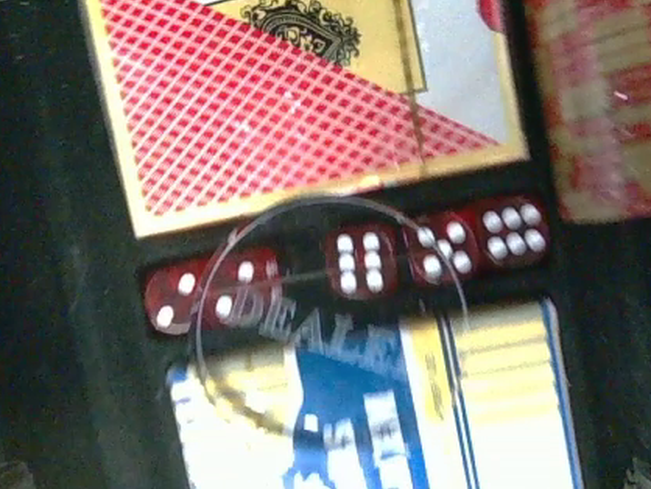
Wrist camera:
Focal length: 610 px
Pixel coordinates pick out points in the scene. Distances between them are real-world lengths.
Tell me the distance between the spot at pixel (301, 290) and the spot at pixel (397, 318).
2 cm
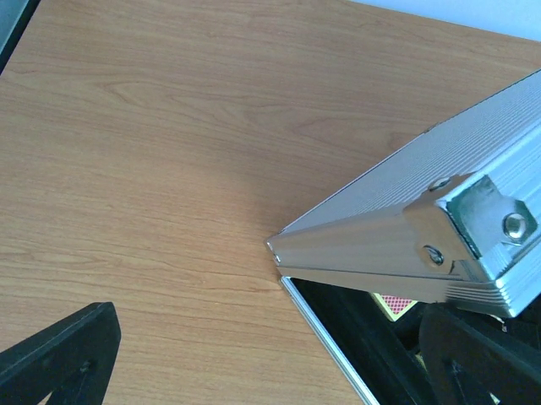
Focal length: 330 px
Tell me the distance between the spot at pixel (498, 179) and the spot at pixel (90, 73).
39 cm
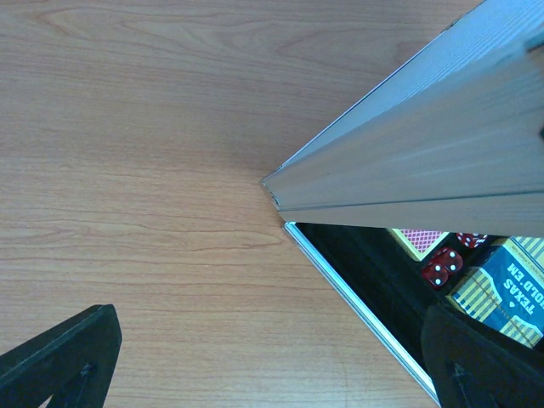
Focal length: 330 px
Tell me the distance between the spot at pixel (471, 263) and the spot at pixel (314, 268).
12 cm
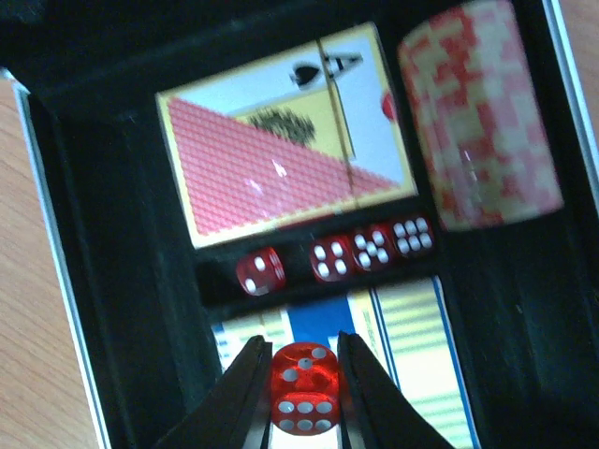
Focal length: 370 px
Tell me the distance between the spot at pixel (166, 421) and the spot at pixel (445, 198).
15 cm
